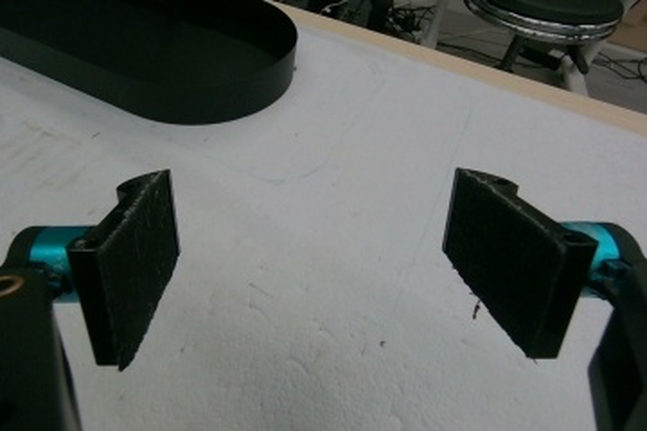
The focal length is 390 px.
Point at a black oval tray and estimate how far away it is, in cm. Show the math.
Position in the image: (186, 61)
Edges: (15, 61), (292, 61)
Apparent span = 292 - 15 = 277 px
Real span: about 21.0 cm
Depth = focal length * real span / apparent span = 390 * 21.0 / 277 = 29.6 cm
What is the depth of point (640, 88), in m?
1.586
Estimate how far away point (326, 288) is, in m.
0.189
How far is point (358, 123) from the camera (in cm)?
27.7
